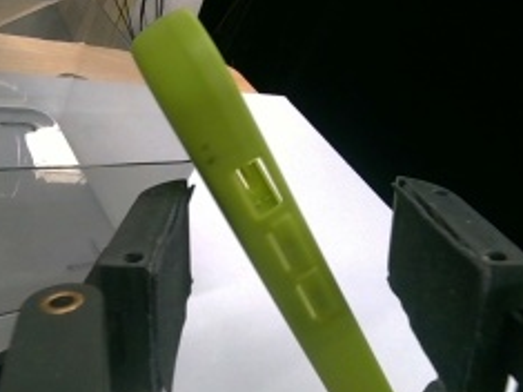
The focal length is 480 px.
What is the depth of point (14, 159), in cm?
30.8
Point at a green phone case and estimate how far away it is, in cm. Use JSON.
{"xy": [179, 59], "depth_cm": 10.1}
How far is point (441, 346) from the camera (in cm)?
8.6
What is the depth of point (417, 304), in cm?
9.4
